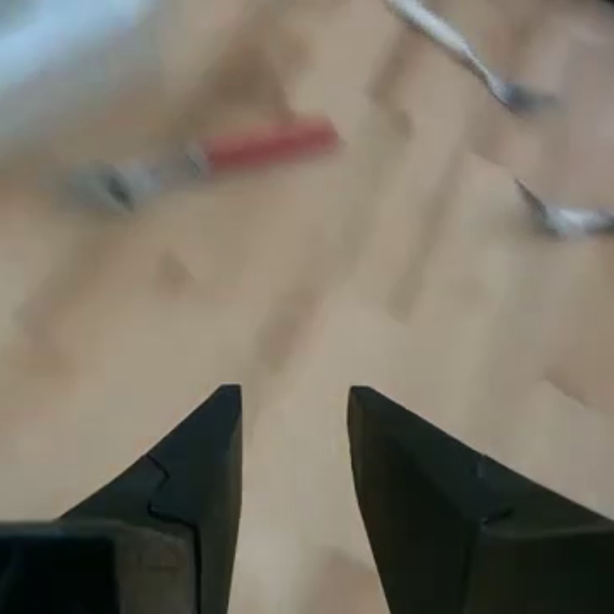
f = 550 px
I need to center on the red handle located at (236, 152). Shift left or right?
left
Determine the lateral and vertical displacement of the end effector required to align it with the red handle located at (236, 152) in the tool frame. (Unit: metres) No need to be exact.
left 0.02 metres, up 0.03 metres
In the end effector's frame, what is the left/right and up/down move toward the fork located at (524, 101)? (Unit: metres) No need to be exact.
right 0.20 metres, up 0.06 metres
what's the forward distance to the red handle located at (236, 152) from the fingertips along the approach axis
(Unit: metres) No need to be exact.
0.25 metres
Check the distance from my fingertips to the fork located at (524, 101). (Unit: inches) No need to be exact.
16 inches
